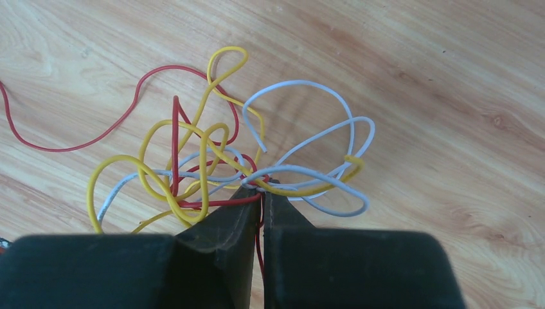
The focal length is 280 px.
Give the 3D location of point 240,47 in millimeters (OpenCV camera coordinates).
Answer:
(-16, -56, 147)

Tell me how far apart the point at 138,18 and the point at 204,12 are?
3.9 cm

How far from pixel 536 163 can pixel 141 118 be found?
0.733ft

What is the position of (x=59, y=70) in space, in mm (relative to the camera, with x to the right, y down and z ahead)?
(-131, -51, 170)

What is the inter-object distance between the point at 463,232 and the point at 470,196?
0.080 feet

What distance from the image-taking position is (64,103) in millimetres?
178

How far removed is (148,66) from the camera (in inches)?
6.28

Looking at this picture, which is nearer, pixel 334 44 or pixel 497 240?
pixel 334 44

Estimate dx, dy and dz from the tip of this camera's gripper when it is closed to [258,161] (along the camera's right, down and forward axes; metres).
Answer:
(-0.001, -0.013, 0.020)

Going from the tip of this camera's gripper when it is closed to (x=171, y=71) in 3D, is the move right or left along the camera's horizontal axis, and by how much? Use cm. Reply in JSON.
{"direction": "left", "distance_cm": 5.1}

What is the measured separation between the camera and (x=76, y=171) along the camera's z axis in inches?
7.72

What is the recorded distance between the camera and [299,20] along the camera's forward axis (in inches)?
5.43

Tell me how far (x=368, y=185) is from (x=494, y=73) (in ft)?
0.27

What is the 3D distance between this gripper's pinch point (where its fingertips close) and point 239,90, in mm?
55

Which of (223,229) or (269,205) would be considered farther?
(269,205)

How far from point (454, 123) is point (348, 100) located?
0.184 ft

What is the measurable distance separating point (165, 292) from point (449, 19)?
156mm

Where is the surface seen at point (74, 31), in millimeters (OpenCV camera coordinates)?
(-114, -71, 160)

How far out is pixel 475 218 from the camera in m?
0.16

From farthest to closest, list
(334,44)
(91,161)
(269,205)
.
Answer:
1. (91,161)
2. (334,44)
3. (269,205)

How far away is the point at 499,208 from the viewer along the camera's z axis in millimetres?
154

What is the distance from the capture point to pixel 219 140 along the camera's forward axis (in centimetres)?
17.1

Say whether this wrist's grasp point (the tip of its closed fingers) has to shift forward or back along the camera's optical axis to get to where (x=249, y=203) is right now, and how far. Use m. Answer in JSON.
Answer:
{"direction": "back", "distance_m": 0.040}

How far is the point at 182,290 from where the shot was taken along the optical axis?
0.140ft

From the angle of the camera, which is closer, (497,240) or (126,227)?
(497,240)

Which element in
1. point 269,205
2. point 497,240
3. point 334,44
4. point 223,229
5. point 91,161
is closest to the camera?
point 223,229

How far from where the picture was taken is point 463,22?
12.6 cm
